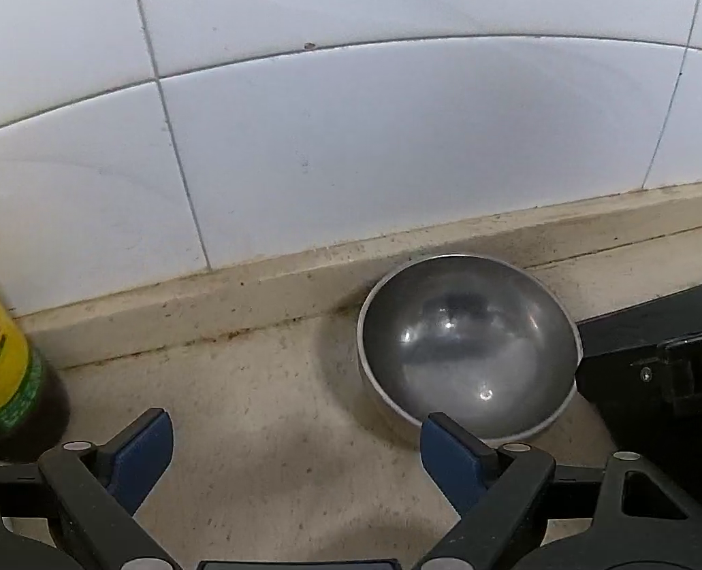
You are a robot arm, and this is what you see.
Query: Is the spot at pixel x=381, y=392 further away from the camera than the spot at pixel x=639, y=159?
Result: no
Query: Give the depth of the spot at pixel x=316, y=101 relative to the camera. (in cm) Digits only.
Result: 23.4
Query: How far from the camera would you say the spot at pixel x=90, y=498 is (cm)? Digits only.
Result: 7.5
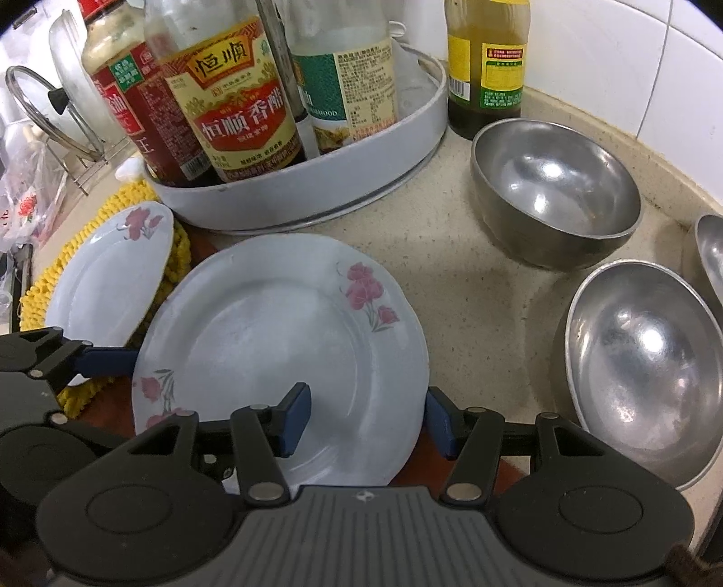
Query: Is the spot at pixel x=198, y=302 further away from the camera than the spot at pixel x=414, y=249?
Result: no
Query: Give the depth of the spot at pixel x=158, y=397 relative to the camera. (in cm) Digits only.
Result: 16.2
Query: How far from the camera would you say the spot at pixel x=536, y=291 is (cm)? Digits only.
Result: 18.9
